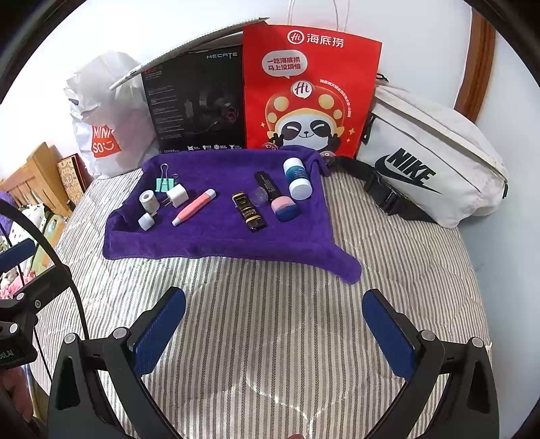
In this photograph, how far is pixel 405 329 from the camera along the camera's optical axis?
6.3 centimetres

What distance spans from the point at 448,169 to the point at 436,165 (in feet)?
0.077

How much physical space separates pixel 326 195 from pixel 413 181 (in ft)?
0.568

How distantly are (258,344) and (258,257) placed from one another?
0.111 m

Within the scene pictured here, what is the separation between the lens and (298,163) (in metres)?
0.345

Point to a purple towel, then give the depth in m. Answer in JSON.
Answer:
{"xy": [216, 243], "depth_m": 0.251}

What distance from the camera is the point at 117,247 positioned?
0.262 metres

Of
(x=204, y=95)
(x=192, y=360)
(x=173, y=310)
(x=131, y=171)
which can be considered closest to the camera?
(x=173, y=310)

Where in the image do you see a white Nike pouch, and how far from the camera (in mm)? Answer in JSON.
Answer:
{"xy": [429, 155], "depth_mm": 271}

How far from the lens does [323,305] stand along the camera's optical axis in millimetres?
241

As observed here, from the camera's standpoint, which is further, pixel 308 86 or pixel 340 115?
pixel 340 115

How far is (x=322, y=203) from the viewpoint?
296 millimetres

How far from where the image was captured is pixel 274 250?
25.5 centimetres

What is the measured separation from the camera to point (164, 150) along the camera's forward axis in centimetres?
41.4

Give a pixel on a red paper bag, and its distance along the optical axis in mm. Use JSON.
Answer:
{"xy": [307, 91], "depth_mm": 297}

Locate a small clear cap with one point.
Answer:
[260, 197]

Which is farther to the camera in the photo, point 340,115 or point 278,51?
point 340,115

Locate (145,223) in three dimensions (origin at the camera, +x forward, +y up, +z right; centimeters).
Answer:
(28.6, 1.0, -20.5)

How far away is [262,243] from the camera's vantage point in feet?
0.826

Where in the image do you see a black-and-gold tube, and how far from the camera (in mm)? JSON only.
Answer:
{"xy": [249, 211], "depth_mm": 310}

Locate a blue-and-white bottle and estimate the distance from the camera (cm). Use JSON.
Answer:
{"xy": [297, 182], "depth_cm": 31.6}

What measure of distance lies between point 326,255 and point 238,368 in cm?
17.2

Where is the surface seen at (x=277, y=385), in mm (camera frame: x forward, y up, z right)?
(181, -171, 3)
